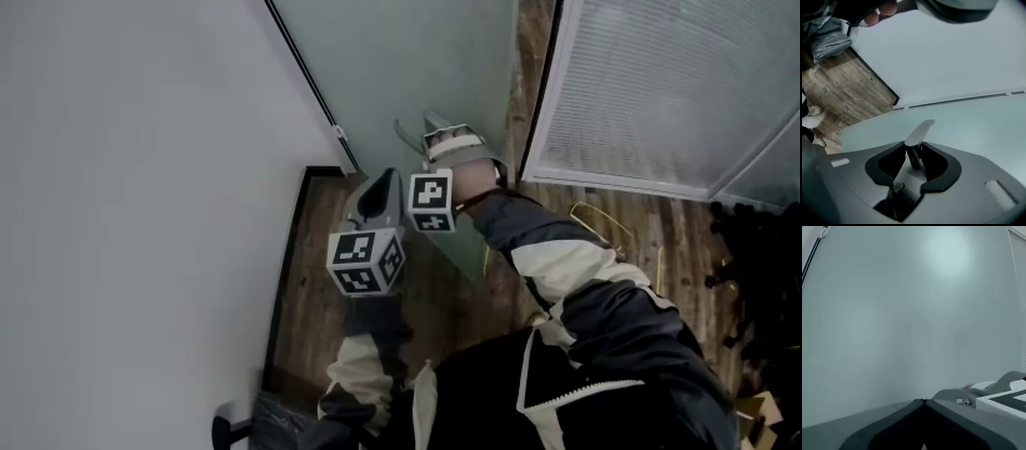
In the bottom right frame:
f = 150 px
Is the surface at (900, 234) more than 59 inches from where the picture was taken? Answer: No.
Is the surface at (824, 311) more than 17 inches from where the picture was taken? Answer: Yes.
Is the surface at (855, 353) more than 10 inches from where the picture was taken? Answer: Yes.
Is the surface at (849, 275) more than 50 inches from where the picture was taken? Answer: No.
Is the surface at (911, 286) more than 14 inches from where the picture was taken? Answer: Yes.
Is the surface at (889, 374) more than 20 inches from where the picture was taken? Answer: Yes.
